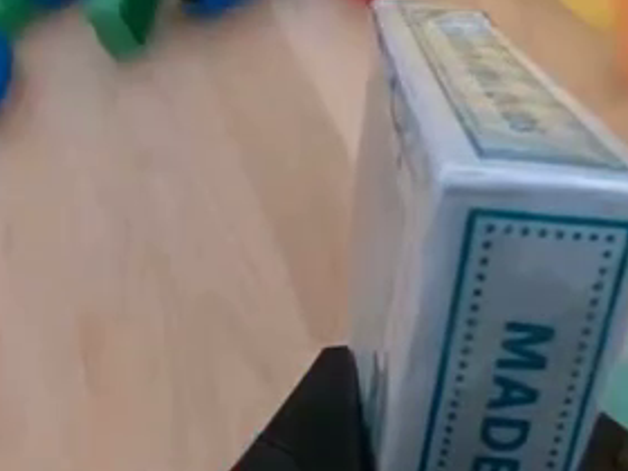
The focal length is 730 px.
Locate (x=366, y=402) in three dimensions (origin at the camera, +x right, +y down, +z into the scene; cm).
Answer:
(0.6, 2.0, 8.4)

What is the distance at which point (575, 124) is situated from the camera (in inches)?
2.49

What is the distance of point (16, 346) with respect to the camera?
322 mm

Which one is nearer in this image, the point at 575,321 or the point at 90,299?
the point at 575,321

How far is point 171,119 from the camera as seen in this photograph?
1.203ft

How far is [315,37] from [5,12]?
0.594ft

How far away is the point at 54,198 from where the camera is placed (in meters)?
0.356

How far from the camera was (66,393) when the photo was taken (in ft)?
1.008

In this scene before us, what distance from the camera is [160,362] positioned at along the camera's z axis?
1.002ft

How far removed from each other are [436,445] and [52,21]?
0.423 meters

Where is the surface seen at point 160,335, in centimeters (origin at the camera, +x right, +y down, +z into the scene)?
(-6.5, 4.2, 31.0)

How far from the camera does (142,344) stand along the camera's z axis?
310 millimetres

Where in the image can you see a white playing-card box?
(494, 297)

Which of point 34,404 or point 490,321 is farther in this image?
point 34,404

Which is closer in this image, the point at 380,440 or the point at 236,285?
the point at 380,440

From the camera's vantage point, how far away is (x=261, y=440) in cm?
7.4

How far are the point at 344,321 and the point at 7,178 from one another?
0.626 ft

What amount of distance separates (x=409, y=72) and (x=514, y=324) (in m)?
0.034
